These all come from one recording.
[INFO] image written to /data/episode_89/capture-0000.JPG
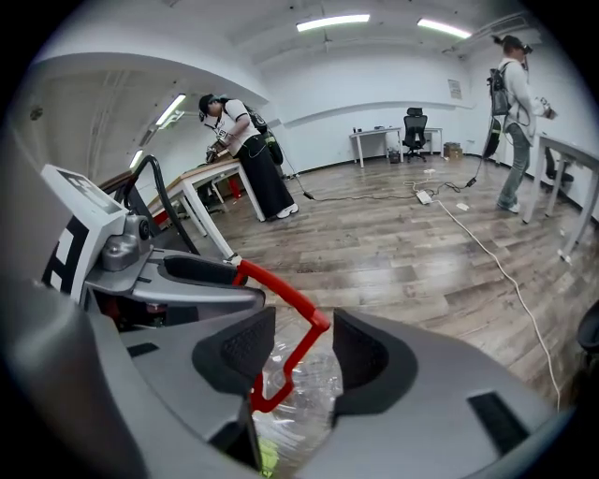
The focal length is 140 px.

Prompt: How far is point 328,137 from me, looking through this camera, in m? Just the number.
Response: 3.17

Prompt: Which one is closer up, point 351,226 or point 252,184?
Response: point 351,226

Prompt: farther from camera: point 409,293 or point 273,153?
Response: point 273,153

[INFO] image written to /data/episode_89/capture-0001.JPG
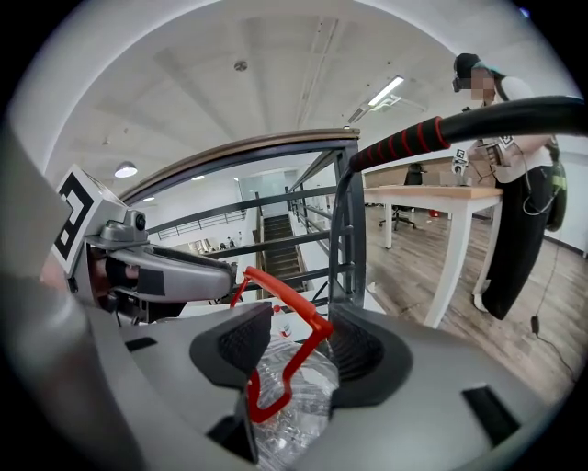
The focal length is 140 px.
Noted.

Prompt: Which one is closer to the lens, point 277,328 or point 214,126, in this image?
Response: point 277,328

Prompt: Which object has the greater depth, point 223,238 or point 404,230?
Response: point 223,238

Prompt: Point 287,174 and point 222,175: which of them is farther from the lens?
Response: point 287,174

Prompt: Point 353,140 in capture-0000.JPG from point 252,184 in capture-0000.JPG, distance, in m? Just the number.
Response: 3.22

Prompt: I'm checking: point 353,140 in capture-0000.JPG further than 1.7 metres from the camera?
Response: yes

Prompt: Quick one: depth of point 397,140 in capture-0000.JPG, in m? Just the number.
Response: 2.80

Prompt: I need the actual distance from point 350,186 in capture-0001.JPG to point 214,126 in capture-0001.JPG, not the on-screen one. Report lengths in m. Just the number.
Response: 5.38

